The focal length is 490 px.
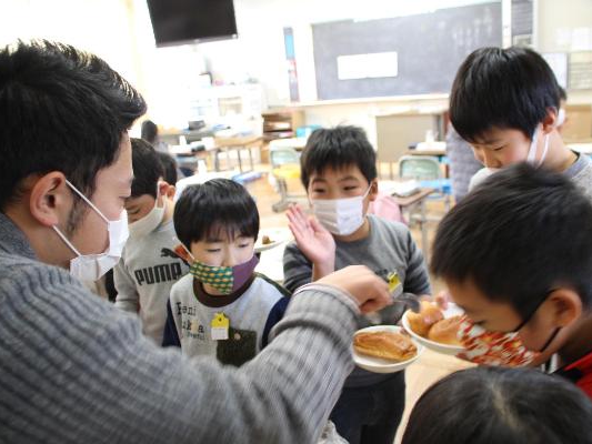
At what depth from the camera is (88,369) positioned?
0.61 m

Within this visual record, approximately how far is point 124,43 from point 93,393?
346 inches

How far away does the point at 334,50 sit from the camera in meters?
8.31

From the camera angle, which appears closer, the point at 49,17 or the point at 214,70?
the point at 49,17

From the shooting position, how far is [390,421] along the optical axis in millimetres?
1695

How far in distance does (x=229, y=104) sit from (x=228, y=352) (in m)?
8.15

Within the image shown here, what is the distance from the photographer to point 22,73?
842 millimetres

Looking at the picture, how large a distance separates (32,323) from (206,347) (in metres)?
1.02

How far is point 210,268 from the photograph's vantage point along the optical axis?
153 cm

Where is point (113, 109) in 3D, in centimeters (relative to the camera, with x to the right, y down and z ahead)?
(-33, -20, 90)

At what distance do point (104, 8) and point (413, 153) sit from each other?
5.65 metres

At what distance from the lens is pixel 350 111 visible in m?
8.65

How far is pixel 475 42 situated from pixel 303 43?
9.57 ft

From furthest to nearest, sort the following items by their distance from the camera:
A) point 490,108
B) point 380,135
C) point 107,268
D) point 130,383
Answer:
1. point 380,135
2. point 490,108
3. point 107,268
4. point 130,383

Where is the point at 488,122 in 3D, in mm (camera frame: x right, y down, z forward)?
(586, -303, 1474)

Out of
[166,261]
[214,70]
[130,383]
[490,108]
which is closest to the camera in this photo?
[130,383]

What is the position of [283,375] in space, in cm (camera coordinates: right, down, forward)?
(-2, 23, 72)

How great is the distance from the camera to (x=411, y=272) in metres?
1.72

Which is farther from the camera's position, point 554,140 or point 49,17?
point 49,17

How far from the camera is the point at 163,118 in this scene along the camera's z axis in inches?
364

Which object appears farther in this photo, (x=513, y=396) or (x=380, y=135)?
(x=380, y=135)

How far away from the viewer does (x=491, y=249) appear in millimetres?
891

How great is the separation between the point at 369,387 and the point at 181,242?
2.69ft
